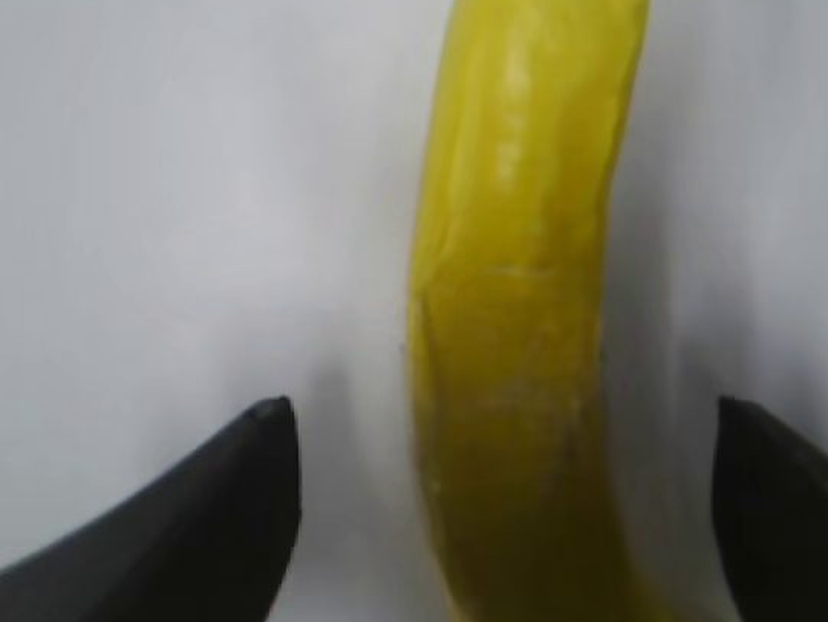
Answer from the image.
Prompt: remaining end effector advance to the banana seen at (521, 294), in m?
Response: approx. 0.007 m

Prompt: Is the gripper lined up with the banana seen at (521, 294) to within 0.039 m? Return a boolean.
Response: true

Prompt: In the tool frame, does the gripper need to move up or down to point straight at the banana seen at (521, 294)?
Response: up

